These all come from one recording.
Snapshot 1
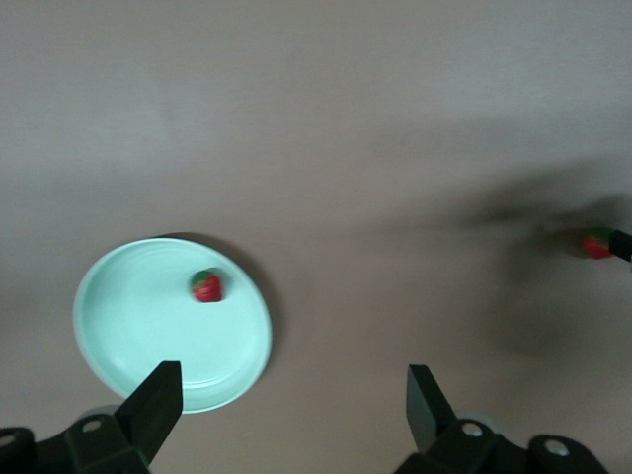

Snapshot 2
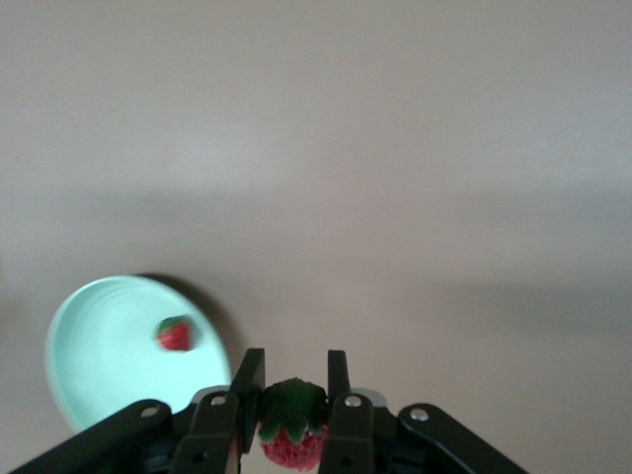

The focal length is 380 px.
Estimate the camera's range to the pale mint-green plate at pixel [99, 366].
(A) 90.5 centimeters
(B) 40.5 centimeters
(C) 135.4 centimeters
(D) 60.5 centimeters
(B) 40.5 centimeters
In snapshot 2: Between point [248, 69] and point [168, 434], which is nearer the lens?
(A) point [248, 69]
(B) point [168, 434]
(B) point [168, 434]
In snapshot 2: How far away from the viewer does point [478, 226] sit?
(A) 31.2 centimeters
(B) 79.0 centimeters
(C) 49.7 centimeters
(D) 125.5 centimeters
(A) 31.2 centimeters
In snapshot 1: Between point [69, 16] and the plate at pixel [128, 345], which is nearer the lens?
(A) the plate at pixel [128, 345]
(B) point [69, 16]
(B) point [69, 16]
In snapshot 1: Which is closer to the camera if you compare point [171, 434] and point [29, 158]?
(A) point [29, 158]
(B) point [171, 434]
(A) point [29, 158]
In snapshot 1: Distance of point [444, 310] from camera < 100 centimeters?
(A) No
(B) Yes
(B) Yes
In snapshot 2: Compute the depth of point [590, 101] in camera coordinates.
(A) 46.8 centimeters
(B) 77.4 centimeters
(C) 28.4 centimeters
(C) 28.4 centimeters
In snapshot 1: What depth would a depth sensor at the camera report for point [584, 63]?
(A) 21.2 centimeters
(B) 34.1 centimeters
(B) 34.1 centimeters
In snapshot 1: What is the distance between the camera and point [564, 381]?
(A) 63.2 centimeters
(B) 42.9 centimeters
(B) 42.9 centimeters
